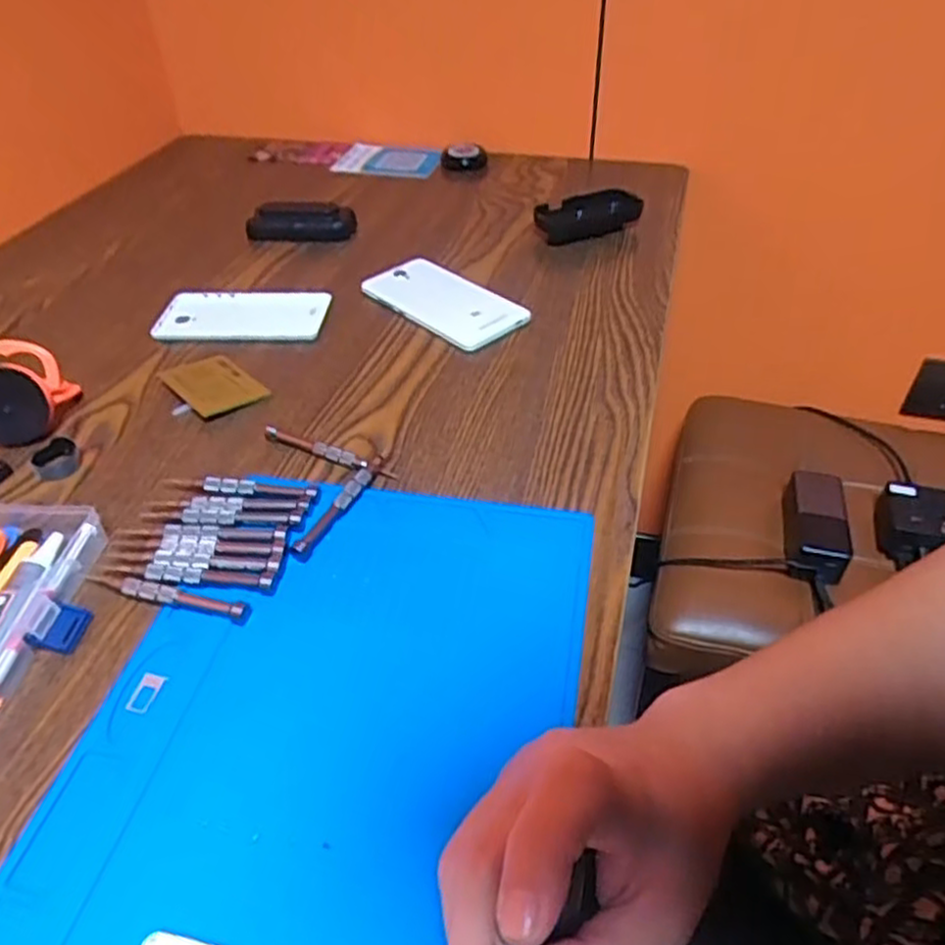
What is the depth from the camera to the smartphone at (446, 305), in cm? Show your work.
Opposite edges: (361, 285), (531, 316)
Actual span across the line of sight ≈ 15.3 cm
Span in pixels = √((531 - 361)² + (316 - 285)²) = 173 px
Focal length ≈ 730 px
Distance from the camera = focal length · actual span / span in pixels = 730 · 15.3 / 173 = 64.6 cm
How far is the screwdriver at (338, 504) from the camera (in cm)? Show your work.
Opposite edges: (380, 459), (293, 555)
Actual span across the line of sight ≈ 8.1 cm
Span in pixels = √((380 - 293)² + (555 - 459)²) = 130 px
Distance from the camera = focal length · actual span / span in pixels = 730 · 8.1 / 130 = 45.5 cm
